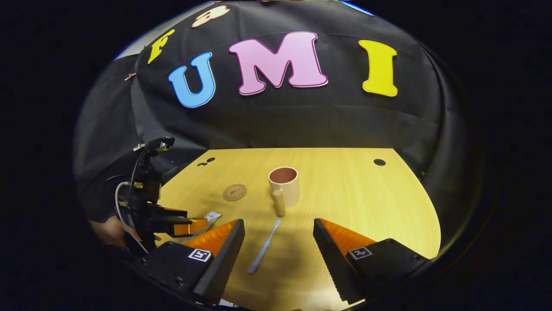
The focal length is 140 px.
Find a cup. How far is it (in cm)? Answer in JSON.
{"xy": [284, 175], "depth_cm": 40.9}
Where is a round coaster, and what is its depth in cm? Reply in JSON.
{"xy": [234, 192], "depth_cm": 47.6}
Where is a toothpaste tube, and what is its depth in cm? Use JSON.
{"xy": [213, 215], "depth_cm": 37.9}
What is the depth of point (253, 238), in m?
0.297
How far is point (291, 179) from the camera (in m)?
0.404
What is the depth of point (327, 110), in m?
0.539
